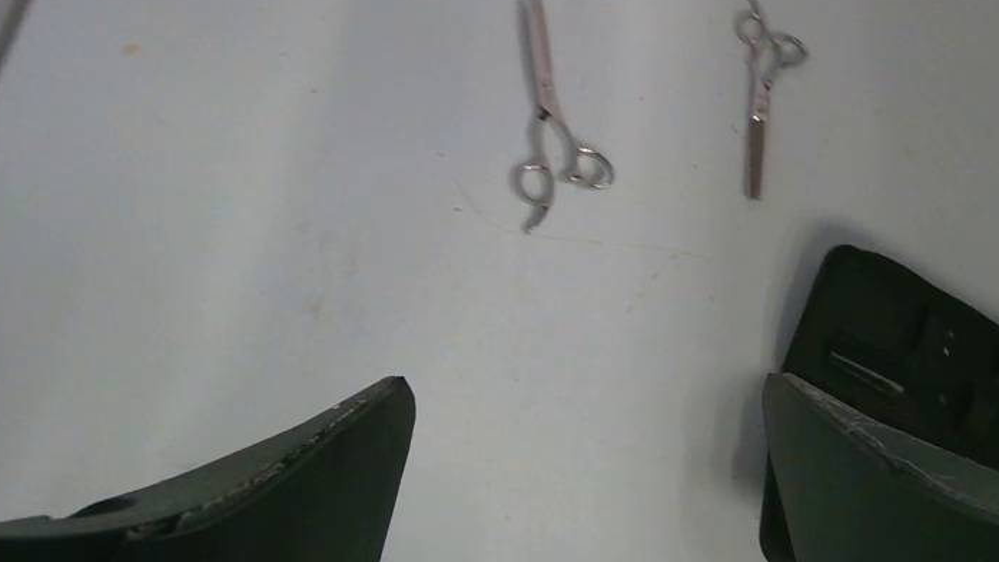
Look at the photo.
Query: how far is the silver scissors located at (594, 178) in front of gripper along the direction its pointing
Result: I'd say 22.6 centimetres.
Query: Sideways, where's the silver scissors located at (594, 178) compared to the fingertips?
Result: Close to 0.3 centimetres to the right.
